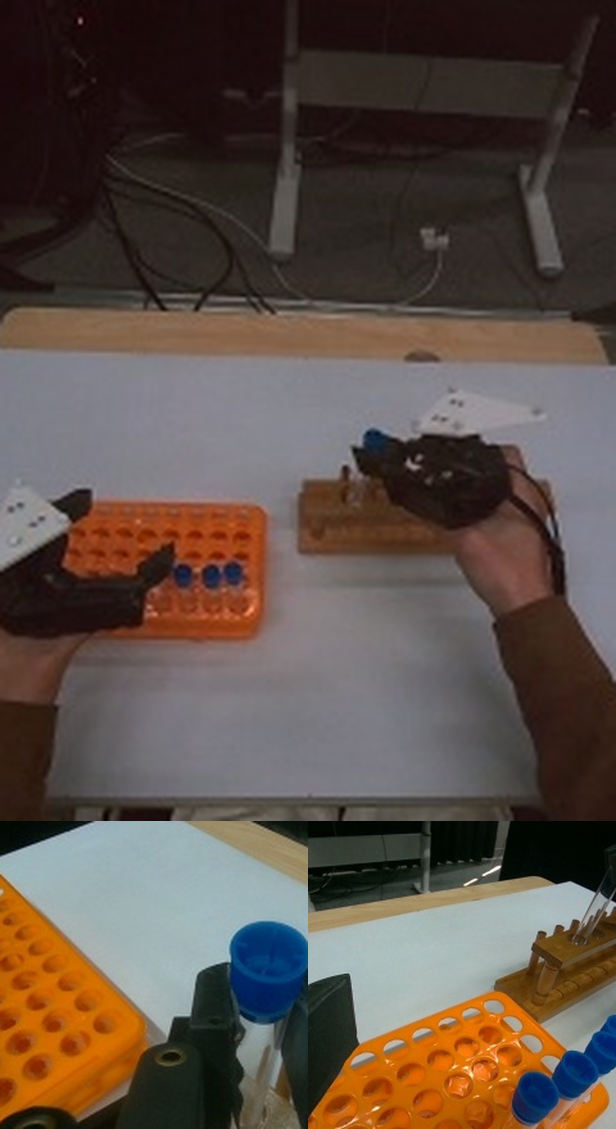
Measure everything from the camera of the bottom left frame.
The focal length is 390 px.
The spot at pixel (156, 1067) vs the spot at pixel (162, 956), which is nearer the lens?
spot at pixel (156, 1067)
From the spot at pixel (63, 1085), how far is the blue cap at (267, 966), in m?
0.175
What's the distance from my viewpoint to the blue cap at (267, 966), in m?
0.068
